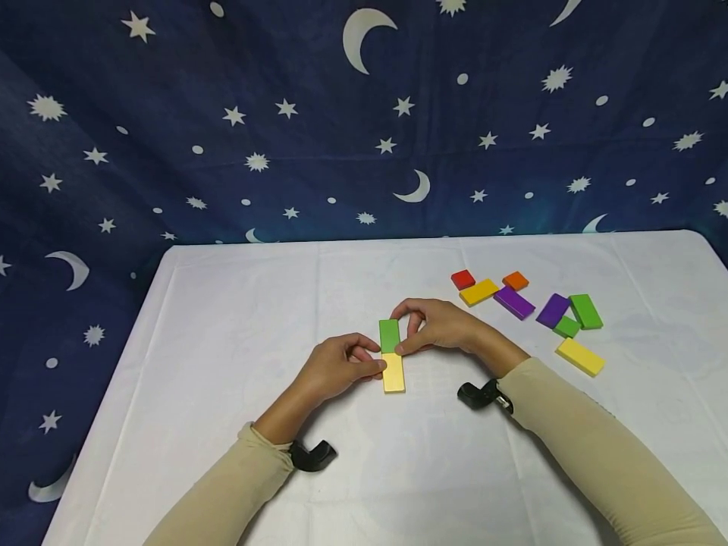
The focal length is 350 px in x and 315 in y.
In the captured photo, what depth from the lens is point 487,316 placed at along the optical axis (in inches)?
22.16

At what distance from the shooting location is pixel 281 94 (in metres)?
0.441

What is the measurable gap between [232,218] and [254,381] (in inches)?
12.20

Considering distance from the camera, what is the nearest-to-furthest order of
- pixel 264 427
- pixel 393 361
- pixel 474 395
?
pixel 264 427 → pixel 474 395 → pixel 393 361

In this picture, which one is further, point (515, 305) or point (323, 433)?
point (515, 305)

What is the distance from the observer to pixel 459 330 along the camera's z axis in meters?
0.459

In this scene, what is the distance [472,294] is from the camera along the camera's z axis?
1.897 ft

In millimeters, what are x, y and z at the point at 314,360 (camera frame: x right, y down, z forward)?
(-64, 128, 471)

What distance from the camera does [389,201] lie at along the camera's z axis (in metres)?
0.598

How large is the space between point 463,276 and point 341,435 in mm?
333

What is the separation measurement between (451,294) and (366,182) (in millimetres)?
244

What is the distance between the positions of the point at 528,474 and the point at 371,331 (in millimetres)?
290

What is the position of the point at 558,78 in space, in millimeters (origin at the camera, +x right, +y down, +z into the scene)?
(243, -270, 433)

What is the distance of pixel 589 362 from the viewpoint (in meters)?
0.505

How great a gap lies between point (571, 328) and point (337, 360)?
1.180 feet

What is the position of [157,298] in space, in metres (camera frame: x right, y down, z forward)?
(-0.361, 0.049, 0.636)

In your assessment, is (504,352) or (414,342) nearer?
(504,352)

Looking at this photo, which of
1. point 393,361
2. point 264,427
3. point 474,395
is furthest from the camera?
point 393,361

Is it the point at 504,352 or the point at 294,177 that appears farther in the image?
the point at 294,177

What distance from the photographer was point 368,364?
1.599ft

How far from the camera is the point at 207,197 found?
0.585 m

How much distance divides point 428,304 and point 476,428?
19.8 cm

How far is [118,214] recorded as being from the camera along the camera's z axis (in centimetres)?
60.4
